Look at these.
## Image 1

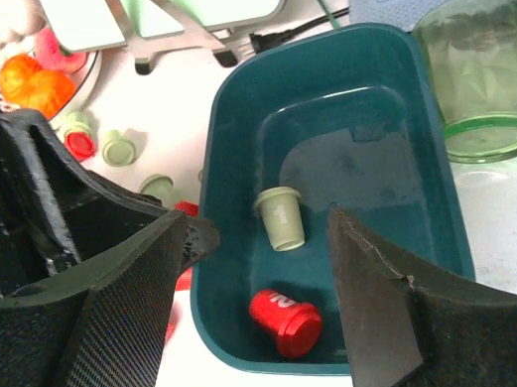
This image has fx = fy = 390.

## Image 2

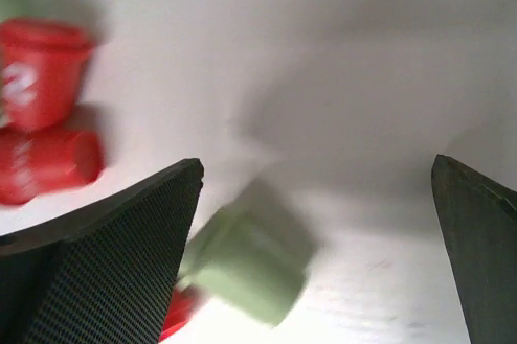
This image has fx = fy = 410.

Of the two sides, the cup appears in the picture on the left.
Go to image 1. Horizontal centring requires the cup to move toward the left.
